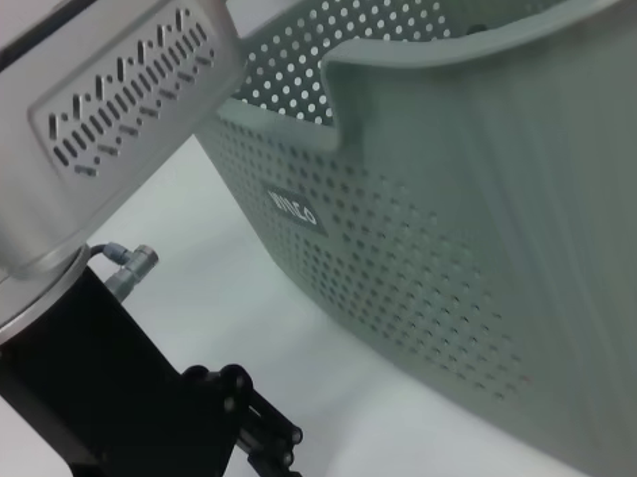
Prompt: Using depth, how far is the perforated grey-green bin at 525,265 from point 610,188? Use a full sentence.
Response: Measured in 3D, the distance from the perforated grey-green bin at 525,265 to point 610,188 is 37 millimeters.

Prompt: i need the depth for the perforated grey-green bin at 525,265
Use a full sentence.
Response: The perforated grey-green bin at 525,265 sits 241 millimeters from the camera.

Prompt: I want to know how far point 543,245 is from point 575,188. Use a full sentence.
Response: In the real scene, point 543,245 and point 575,188 are separated by 22 millimeters, point to point.

